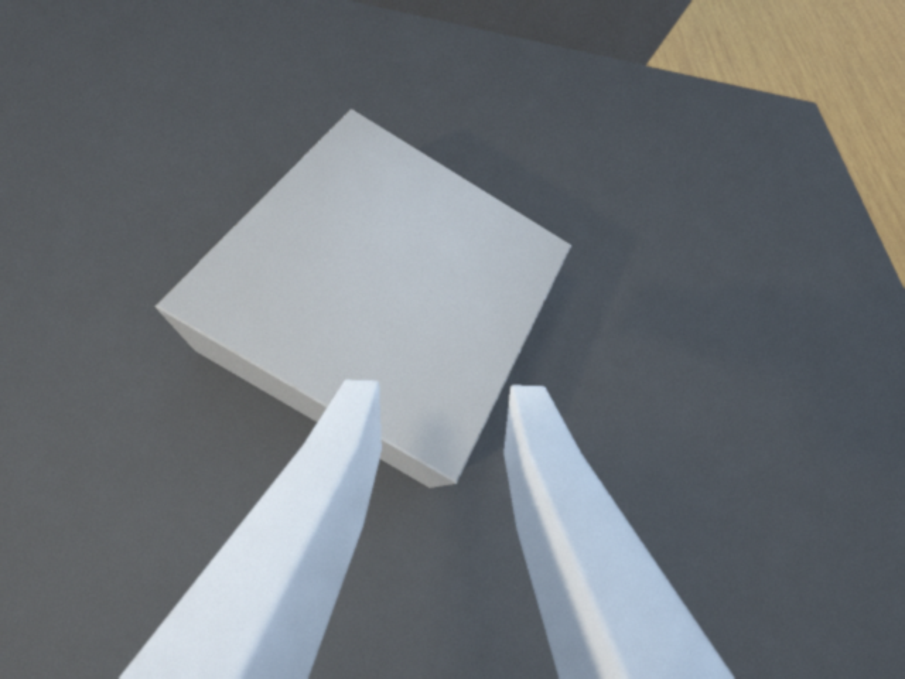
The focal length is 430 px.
**Question:** Is the spot at (250,437) within 2 inches of the gripper's line of approach? Write 1 for yes and 0 for no.
**Answer:** 0

**Question:** I need to point straight at the box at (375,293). How much left/right, how much up/down? In inches, please. Roughly is fine. Leave out the unit. Use signs: + is right and down.
**Answer:** -1, 0

**Question:** In order to align with the spot at (576,164), should the arm translate left or right?
**Answer:** right

**Question:** Tell me the sideways offset of the spot at (260,303) relative to the end effector. In inches, please. Roughly is fine. Leave out the unit. Positive means right.
**Answer:** -3

**Question:** Would the box remain out ahead of the end effector after it moves 2 inches forward? Write 1 for yes and 0 for no.
**Answer:** 1

